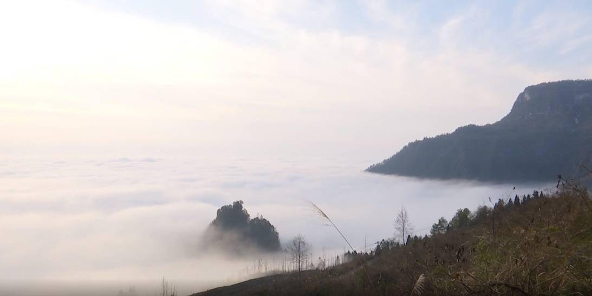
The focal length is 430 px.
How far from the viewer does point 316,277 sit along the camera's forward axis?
59.9 ft

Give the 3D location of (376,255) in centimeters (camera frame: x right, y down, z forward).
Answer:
(538, 722, 2884)

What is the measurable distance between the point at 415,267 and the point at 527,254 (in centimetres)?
306

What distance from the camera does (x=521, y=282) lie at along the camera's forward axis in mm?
3309

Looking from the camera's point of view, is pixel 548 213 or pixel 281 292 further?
pixel 281 292

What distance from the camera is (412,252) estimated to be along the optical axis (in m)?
9.97

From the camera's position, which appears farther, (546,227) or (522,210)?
(522,210)

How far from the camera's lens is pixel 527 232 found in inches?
166

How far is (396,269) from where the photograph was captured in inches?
415

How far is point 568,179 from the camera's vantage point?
4637mm

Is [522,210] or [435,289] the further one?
[522,210]

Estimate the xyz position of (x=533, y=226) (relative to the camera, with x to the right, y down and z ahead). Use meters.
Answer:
(2.51, 0.83, 4.55)

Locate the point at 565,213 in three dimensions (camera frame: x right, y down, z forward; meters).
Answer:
(2.80, 0.68, 4.46)

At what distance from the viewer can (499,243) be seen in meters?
4.02

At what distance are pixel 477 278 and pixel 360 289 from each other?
731 cm

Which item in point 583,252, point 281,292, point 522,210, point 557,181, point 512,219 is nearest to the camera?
point 583,252

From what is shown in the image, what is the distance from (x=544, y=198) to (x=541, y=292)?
408 centimetres

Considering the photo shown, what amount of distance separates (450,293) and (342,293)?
322 inches

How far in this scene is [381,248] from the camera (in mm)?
35156

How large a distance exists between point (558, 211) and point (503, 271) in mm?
1862

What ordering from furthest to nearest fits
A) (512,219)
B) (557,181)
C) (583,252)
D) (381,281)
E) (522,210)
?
(381,281)
(522,210)
(512,219)
(557,181)
(583,252)

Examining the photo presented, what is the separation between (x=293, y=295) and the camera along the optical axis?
12.7 meters

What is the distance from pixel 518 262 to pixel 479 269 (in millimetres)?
371
